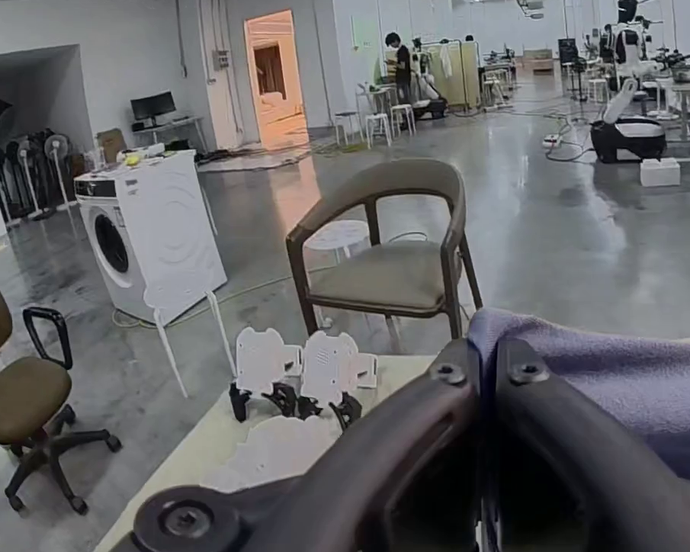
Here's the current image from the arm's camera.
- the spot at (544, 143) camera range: 4.27 m.
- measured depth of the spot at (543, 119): 5.34 m.
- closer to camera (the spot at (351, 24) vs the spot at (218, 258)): The spot at (218, 258).
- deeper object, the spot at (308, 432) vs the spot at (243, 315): The spot at (243, 315).
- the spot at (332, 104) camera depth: 6.67 m.
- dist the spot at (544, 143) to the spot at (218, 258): 3.65 m.
